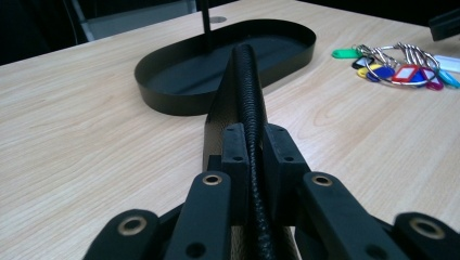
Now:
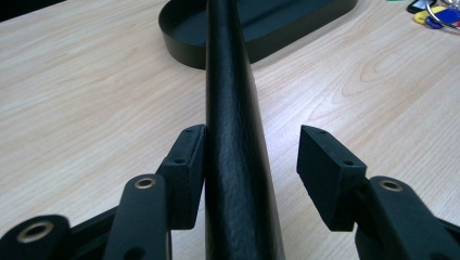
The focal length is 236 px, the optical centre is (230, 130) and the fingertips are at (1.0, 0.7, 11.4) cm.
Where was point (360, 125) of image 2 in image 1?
[313, 164]
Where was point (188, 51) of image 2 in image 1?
[161, 99]
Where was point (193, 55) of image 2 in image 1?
[165, 103]
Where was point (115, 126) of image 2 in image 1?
[83, 168]
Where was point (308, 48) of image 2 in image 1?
[269, 96]
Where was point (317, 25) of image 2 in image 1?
[278, 77]
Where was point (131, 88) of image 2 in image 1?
[104, 132]
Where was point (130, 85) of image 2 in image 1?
[103, 129]
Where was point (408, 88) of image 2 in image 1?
[354, 131]
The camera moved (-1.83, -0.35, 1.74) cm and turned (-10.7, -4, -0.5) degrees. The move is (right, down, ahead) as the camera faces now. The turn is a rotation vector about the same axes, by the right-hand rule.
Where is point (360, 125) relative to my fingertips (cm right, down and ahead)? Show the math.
Same point in image 1: (313, 164)
Lens distortion: small
With the camera's turn undone = (313, 164) rotated by (10.7, 4, 0.5) degrees = (331, 121)
Shift in x = 331 - 360 = -29 px
Pixels from centre = 331 - 230 = 101 px
Depth = (focal length * move right - pixels from centre * move ahead) / shift = (236 * (-1.83) - 101 * 1.74) / (-29) = (-431.88 - 175.74) / (-29) = -607.62 / (-29) = 21.0 cm
Right of the camera = (x - centre x) * depth / focal length = (360 - 230) * 21.0 / 236 = 11.6 cm
Down from the camera = (y - centre y) * depth / focal length = (125 - 130) * 21.0 / 236 = -0.4 cm
From the fingertips = (right, down, depth) - fingertips = (11.6, -0.4, 21.0) - (1.0, 0.7, 11.4) = (10.6, -1.1, 9.6) cm
Between the fingers? no
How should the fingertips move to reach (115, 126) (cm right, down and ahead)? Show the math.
Same point in image 1: (83, 168)
Lens distortion: small
With the camera's turn undone = (83, 168) rotated by (10.7, 4, 0.5) degrees = (106, 122)
Shift in x = 106 - 115 = -9 px, too small to triangulate
Depth by eye: about 22.3 cm
Right of the camera = (x - centre x) * depth / focal length = (115 - 230) * 22.3 / 236 = -10.9 cm
Down from the camera = (y - centre y) * depth / focal length = (126 - 130) * 22.3 / 236 = -0.4 cm
From the fingertips = (right, down, depth) - fingertips = (-10.9, -0.4, 22.3) - (1.0, 0.7, 11.4) = (-11.9, -1.1, 10.9) cm
Between the fingers? no
